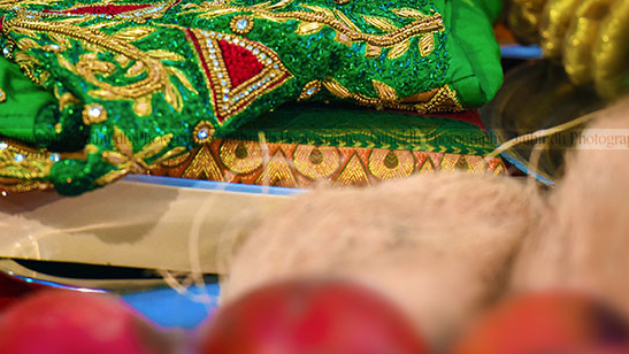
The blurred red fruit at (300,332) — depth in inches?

20.5

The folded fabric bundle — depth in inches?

30.8

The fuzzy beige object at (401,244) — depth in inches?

23.4

